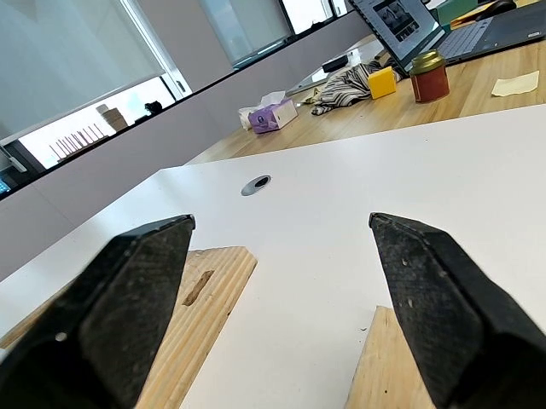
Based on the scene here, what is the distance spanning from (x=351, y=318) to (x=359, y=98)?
554mm

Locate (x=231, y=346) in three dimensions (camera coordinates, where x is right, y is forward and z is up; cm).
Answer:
(-3.5, 19.9, -10.2)

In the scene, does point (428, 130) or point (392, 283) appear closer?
point (392, 283)

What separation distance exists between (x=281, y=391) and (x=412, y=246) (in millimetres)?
133

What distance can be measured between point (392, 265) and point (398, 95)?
1.685 ft

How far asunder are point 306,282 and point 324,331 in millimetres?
49

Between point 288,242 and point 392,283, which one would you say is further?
point 288,242

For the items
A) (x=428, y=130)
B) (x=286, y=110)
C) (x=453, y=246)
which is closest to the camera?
(x=453, y=246)

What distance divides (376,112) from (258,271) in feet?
1.268

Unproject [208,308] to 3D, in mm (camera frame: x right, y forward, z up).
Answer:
(-59, 219, -81)

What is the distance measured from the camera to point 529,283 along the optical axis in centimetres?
14.1

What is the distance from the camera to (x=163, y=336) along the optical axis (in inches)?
3.05

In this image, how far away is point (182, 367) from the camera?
0.190 meters

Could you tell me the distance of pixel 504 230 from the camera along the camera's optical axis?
6.81 inches

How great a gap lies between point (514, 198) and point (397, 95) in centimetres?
38.4

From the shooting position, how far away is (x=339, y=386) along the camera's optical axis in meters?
0.139

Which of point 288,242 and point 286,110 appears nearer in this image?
point 288,242

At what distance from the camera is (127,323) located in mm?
61

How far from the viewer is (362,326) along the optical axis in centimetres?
16.2

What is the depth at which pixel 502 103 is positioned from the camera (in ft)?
1.008

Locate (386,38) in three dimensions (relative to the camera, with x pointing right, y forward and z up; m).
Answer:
(0.239, 0.573, 0.386)

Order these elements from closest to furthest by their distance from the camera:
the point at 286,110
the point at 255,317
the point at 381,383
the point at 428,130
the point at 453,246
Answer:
the point at 453,246 < the point at 381,383 < the point at 255,317 < the point at 428,130 < the point at 286,110

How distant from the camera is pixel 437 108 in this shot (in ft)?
1.242
